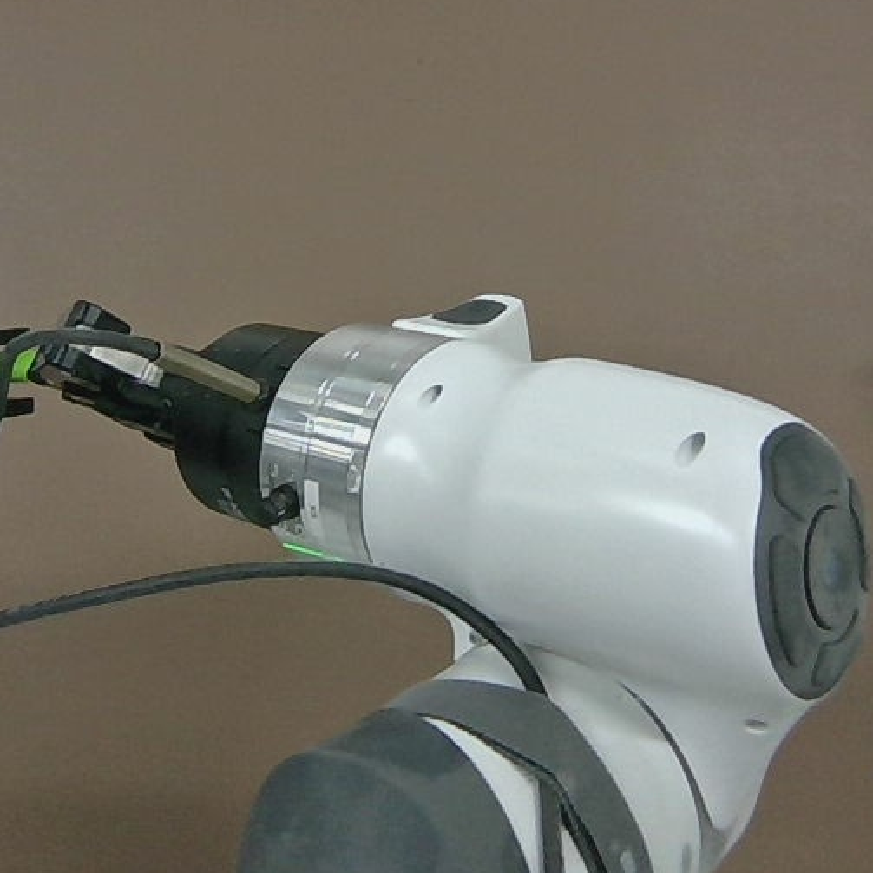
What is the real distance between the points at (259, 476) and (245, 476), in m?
0.006
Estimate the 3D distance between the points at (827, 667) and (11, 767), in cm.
68.5
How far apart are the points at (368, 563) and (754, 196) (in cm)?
60.3
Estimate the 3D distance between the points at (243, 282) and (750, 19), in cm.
43.9
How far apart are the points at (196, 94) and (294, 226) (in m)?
0.126
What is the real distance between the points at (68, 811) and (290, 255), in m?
0.417
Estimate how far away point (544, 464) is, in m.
0.331
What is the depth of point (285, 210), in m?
0.889
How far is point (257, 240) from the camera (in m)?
0.887
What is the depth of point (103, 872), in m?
0.819
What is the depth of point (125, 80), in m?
0.899
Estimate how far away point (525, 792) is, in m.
0.309
